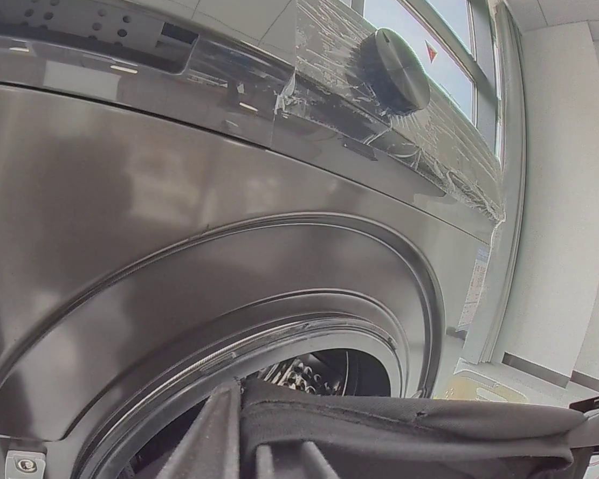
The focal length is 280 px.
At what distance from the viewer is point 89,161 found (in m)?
0.09

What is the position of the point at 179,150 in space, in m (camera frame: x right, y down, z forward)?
(-0.049, -0.038, 0.107)

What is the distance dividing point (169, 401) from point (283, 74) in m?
0.18

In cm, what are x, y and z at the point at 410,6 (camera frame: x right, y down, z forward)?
(65.6, -123.0, 122.6)

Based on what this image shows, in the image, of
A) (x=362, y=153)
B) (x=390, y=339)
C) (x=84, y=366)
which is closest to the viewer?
(x=84, y=366)

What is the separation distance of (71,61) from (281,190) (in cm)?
11.2

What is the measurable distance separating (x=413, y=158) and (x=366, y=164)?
0.05 meters

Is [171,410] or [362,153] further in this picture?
[362,153]

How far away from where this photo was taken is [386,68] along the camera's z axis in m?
0.16

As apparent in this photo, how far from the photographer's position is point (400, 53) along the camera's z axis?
17.0 centimetres

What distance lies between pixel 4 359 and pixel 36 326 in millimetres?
25

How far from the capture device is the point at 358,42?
0.16 m

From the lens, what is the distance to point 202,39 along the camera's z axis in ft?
0.32

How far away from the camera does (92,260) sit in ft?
0.31

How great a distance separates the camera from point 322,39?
140 millimetres

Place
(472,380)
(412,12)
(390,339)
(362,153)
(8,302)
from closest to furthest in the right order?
(8,302), (362,153), (390,339), (472,380), (412,12)

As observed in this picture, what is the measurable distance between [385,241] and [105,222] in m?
0.18

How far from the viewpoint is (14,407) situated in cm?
7.8

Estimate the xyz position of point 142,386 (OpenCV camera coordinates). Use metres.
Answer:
(-0.078, 0.078, 0.119)

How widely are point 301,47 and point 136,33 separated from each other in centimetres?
8.1

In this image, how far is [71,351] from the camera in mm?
95

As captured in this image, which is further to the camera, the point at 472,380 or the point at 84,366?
the point at 472,380
